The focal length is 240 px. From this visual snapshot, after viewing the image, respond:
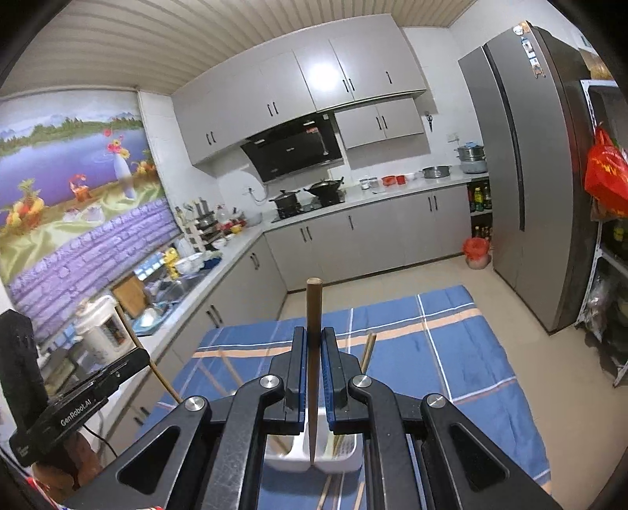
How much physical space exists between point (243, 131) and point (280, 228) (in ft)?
3.38

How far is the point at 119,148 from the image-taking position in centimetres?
121.3

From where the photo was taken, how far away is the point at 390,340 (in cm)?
49.6

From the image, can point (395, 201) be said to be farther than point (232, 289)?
Yes

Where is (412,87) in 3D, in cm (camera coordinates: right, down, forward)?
(92.7, -166.5, 156.0)

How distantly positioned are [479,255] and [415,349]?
1832 mm

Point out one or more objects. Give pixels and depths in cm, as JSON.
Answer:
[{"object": "white holder", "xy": [340, 461], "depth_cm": 23.2}]

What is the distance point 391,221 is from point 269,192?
137.1cm

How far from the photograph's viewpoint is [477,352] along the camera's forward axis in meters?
0.37

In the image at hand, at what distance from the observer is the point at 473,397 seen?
11.65 inches

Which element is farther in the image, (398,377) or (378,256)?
(378,256)

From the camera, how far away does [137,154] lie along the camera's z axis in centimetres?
140.4

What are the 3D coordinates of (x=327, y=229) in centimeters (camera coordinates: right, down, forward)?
(15.1, -37.8, 213.8)

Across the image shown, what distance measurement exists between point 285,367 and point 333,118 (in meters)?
2.42

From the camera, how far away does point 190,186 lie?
2.10m

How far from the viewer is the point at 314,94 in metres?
1.73

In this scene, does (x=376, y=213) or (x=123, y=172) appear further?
(x=376, y=213)

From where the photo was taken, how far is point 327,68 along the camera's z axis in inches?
62.43
